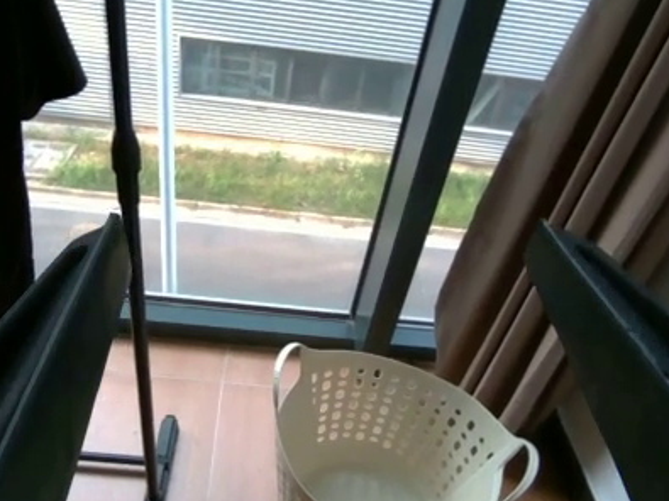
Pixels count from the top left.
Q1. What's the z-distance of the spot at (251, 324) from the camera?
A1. About 152.2 cm

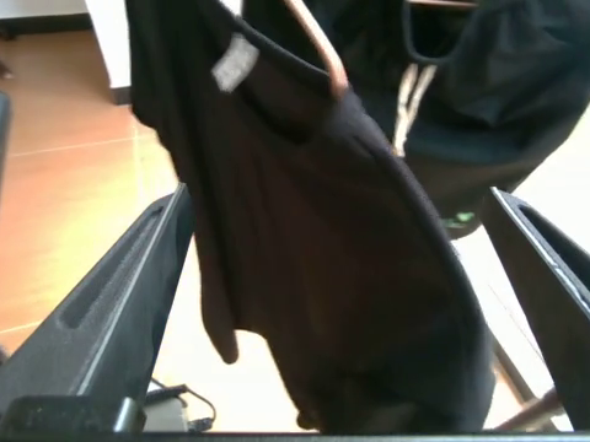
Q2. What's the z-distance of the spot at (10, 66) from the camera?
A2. About 198.9 cm

